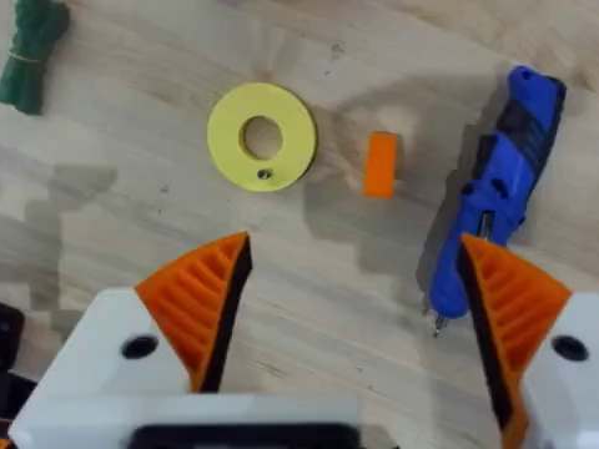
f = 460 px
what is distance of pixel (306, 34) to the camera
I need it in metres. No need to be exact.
Roughly 0.37 m

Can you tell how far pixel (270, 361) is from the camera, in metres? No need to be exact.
Roughly 0.45 m

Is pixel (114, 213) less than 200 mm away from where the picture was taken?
No

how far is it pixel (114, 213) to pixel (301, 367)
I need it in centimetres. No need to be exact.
Roughly 22 cm

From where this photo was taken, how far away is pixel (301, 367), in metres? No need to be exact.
Roughly 0.44 m

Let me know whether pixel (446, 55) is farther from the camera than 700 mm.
No

